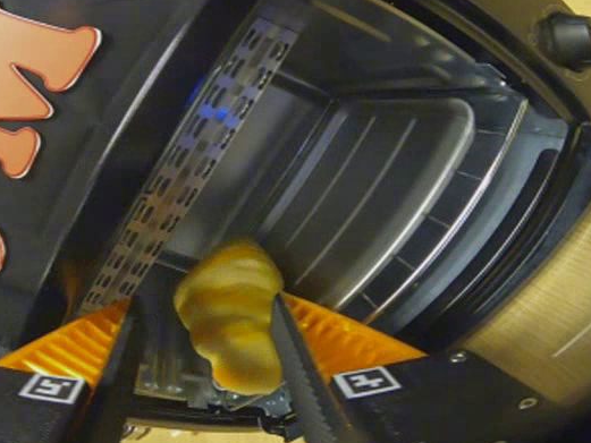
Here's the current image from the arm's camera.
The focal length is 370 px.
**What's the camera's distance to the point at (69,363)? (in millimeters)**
84 mm.

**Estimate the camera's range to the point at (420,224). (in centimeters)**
18.3 cm.

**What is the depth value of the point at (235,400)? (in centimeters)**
21.2 cm.

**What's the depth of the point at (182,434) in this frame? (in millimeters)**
336 mm.

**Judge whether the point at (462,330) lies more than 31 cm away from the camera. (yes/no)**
No.

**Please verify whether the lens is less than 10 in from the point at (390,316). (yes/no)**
Yes.

